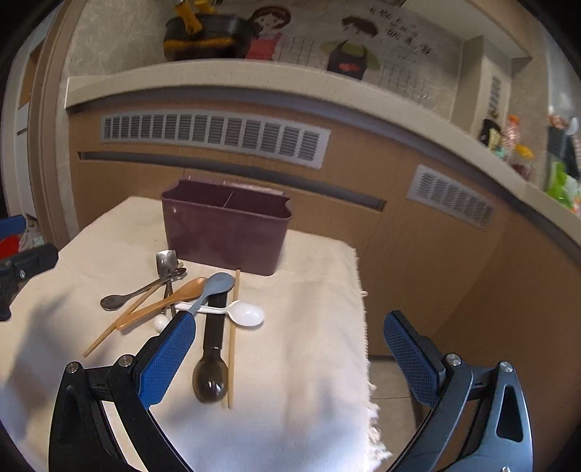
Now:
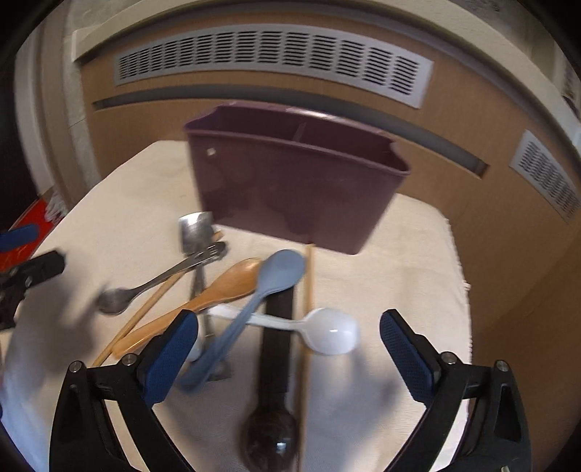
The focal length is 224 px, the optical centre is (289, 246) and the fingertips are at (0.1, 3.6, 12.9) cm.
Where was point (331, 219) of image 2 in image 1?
[247, 253]
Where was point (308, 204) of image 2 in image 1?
[233, 244]
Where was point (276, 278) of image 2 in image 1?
[215, 287]
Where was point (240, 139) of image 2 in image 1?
[192, 206]
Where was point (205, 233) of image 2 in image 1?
[171, 263]
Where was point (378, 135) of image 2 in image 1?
[281, 196]
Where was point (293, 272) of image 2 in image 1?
[226, 284]
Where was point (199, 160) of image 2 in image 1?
[167, 216]
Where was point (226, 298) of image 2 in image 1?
[184, 298]
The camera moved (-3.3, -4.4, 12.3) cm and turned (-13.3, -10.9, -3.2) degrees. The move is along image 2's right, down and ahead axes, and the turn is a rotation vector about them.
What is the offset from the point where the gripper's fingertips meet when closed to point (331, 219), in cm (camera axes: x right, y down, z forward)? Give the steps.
Same point in image 1: (247, 253)
Lens distortion: small
Without the rotation = (247, 253) rotated by (13.3, 10.9, 3.2) degrees = (291, 199)
Parallax in x = 291 - 331 = -40 px
Pixels from centre = 291 - 289 = 2 px
Depth = (focal length * move right - pixels from centre * move ahead) / parallax = (224 * (-3.3) - 2 * 12.3) / (-40) = (-739.2 - 24.6) / (-40) = -763.8 / (-40) = 19.1 cm
Right of the camera = (x - centre x) * depth / focal length = (331 - 289) * 19.1 / 224 = 3.6 cm
Down from the camera = (y - centre y) * depth / focal length = (219 - 246) * 19.1 / 224 = -2.3 cm
Offset = (right, down, depth) - fingertips = (3.6, -2.3, 19.1) - (0.1, 3.6, 12.9) = (3.5, -5.9, 6.2) cm
Between the fingers? no
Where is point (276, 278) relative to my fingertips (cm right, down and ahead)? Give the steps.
Same point in image 1: (215, 287)
Lens distortion: small
Without the rotation = (215, 287) rotated by (13.3, 10.9, 3.2) degrees = (260, 231)
Parallax in y = 231 - 278 = -47 px
Pixels from centre = 231 - 246 = -15 px
Depth = (focal length * move down - pixels from centre * move ahead) / parallax = (224 * (-4.4) - (-15) * 12.3) / (-47) = (-985.6 - (-184.5)) / (-47) = -801.1 / (-47) = 17.0 cm
Right of the camera = (x - centre x) * depth / focal length = (276 - 289) * 17.0 / 224 = -1.0 cm
Down from the camera = (y - centre y) * depth / focal length = (278 - 246) * 17.0 / 224 = 2.4 cm
Offset = (right, down, depth) - fingertips = (-1.0, 2.4, 17.0) - (0.1, 3.6, 12.9) = (-1.1, -1.2, 4.1) cm
Between the fingers? no
